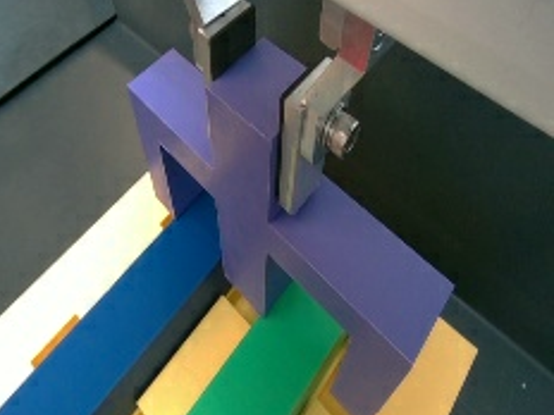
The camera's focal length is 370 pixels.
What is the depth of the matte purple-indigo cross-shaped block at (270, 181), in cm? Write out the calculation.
True span ≈ 15.5 cm
Opposite edges: (166, 56), (417, 356)
Span in pixels = sqrt((417 - 166)^2 + (356 - 56)^2) = 391 px
Depth = focal length * true span / span in pixels = 370 * 15.5 / 391 = 14.7 cm
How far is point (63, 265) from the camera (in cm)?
25.1
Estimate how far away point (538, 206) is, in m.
0.228
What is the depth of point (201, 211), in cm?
23.3
